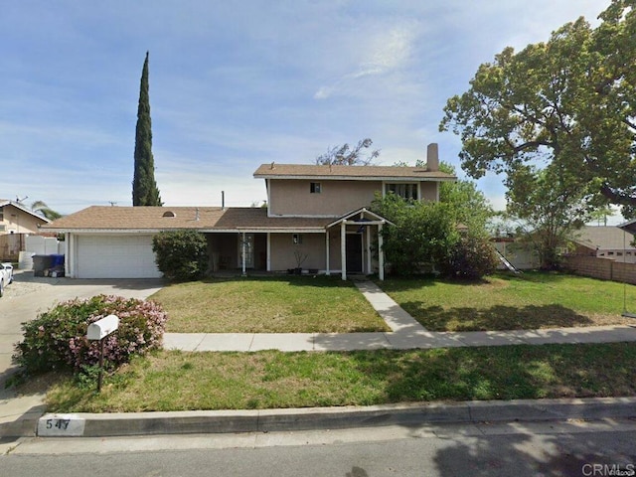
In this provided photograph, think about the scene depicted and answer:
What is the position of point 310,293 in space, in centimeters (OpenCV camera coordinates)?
(-25, 187, 1064)

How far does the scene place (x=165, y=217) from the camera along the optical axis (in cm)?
1652

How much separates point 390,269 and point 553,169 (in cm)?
807

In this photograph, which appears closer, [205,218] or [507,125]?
[507,125]

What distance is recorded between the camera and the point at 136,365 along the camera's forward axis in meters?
4.69

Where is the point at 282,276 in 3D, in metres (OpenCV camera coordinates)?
(-1.62, 1.76, 14.47)

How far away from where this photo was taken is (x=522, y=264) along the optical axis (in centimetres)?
1891

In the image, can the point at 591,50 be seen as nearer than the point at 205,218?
Yes

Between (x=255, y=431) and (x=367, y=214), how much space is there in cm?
1121

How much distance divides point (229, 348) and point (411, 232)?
31.5 ft

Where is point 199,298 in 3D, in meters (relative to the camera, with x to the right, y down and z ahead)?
(-3.75, 1.90, 9.95)

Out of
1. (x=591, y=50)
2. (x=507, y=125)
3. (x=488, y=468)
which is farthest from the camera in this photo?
(x=507, y=125)

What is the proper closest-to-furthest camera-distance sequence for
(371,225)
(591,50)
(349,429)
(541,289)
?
(349,429) → (591,50) → (541,289) → (371,225)

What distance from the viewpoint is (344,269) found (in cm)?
1365

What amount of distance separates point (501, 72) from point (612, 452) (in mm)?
9734

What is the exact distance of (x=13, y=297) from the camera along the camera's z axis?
10.6 m

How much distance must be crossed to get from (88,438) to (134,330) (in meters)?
1.57

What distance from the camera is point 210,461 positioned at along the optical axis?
302 cm

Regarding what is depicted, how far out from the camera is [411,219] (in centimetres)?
1330

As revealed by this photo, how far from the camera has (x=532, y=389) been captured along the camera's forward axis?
4191mm

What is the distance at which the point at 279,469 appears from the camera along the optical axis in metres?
2.91

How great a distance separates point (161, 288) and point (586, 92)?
46.6 feet

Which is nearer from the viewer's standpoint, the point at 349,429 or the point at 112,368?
the point at 349,429
